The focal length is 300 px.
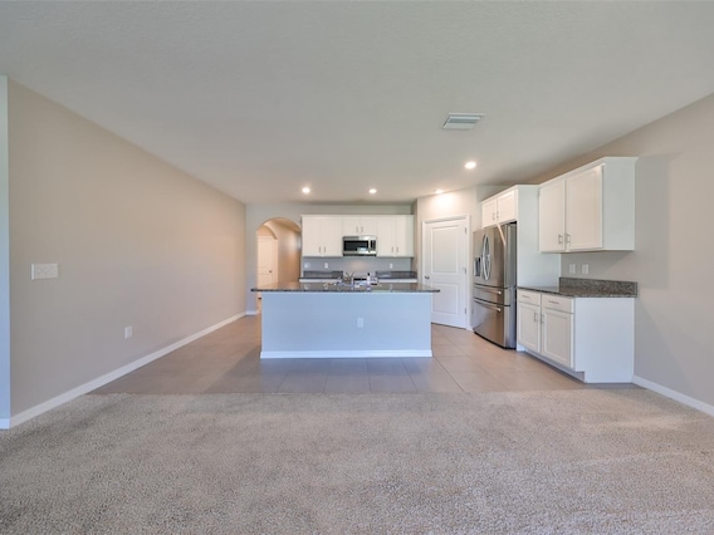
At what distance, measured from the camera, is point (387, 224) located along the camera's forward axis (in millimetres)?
6286

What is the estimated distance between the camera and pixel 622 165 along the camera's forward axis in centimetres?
289

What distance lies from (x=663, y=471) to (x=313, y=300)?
318 centimetres

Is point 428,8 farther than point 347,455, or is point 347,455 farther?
point 347,455

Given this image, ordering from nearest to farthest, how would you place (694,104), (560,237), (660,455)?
1. (660,455)
2. (694,104)
3. (560,237)

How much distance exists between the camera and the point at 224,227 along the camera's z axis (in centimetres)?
566

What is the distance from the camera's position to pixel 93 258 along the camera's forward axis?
2.84 m

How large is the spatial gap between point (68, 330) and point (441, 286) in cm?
506

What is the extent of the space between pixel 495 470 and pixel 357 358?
217 cm

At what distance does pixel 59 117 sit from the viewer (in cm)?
251

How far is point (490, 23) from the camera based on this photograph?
1614mm

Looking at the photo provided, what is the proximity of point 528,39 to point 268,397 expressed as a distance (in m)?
3.18

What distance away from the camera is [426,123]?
2761 mm

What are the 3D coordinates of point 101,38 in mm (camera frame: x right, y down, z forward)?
(-1464, -1311, 1725)

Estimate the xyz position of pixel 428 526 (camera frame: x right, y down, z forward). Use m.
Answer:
(0.32, 1.18, 1.34)

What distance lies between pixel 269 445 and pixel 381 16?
2609 mm

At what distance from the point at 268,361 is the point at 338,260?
134 inches

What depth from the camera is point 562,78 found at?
207 cm

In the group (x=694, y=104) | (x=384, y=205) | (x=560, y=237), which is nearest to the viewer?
(x=694, y=104)

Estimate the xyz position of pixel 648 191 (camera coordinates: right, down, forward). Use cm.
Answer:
(274, -71, 277)

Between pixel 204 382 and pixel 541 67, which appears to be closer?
pixel 541 67

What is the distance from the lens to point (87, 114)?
2648mm

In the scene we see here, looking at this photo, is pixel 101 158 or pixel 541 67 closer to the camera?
pixel 541 67
